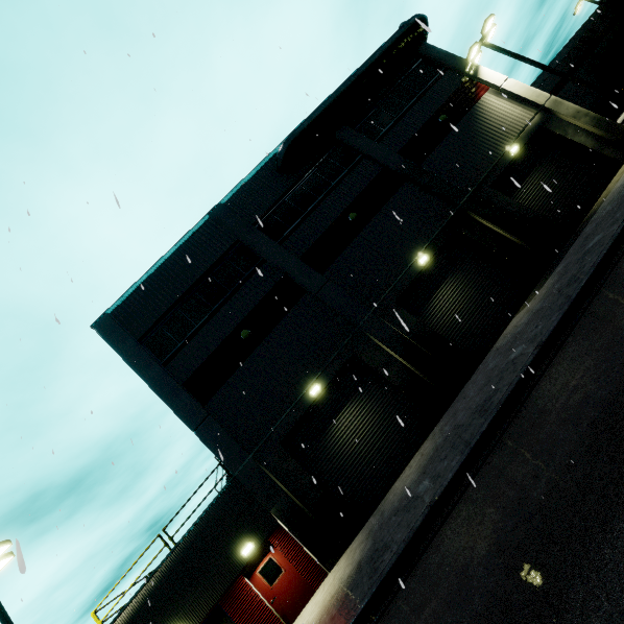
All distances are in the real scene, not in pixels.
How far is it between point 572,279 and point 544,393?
5291 mm

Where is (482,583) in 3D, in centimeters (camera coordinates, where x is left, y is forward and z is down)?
(-249, 483, 399)

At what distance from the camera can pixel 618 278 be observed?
27.2 feet

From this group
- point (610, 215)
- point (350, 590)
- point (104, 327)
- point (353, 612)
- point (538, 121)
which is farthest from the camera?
point (538, 121)

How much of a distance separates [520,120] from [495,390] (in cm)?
1643

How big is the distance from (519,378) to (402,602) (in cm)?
575

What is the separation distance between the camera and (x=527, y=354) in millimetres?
9387

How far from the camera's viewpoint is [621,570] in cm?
323

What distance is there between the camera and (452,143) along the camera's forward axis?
1823 cm

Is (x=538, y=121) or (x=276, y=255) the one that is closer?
(x=276, y=255)

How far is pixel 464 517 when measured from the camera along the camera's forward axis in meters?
6.68

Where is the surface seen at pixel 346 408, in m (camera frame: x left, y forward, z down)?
(-1.47, 14.26, 4.15)

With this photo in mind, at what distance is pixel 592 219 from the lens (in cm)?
1422

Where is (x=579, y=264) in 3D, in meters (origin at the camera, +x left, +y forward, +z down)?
(-8.77, 11.09, -1.55)

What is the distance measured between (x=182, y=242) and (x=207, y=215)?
195 centimetres

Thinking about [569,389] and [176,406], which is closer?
[569,389]

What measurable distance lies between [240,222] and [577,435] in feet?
52.1

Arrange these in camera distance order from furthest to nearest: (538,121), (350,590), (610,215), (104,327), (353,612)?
(538,121)
(104,327)
(610,215)
(350,590)
(353,612)

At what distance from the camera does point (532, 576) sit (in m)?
4.12

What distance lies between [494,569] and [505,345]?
29.5ft

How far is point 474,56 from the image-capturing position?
19.9 m

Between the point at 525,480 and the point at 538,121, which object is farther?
the point at 538,121

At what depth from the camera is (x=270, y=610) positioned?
11733 mm
